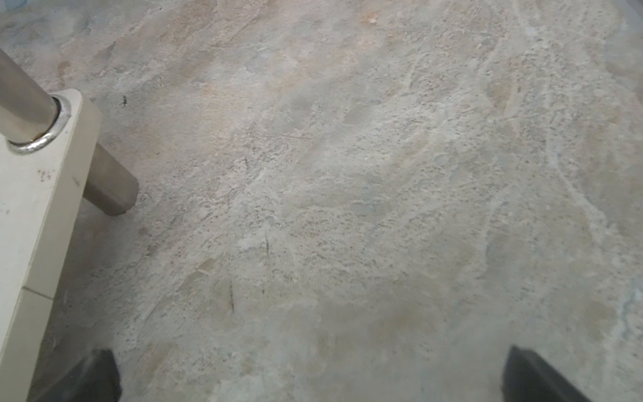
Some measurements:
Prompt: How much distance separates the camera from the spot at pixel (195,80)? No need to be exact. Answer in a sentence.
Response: The distance from the camera to the spot at pixel (195,80) is 27 cm.

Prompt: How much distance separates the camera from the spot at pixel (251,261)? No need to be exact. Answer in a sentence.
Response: The distance from the camera to the spot at pixel (251,261) is 21 cm.

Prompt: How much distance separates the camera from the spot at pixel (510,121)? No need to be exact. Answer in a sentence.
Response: The distance from the camera to the spot at pixel (510,121) is 21 cm.

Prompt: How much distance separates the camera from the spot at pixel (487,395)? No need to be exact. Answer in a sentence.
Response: The distance from the camera to the spot at pixel (487,395) is 17 cm.

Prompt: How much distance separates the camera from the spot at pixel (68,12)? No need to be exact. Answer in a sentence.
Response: The distance from the camera to the spot at pixel (68,12) is 34 cm.

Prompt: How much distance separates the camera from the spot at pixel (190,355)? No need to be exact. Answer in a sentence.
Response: The distance from the camera to the spot at pixel (190,355) is 19 cm.

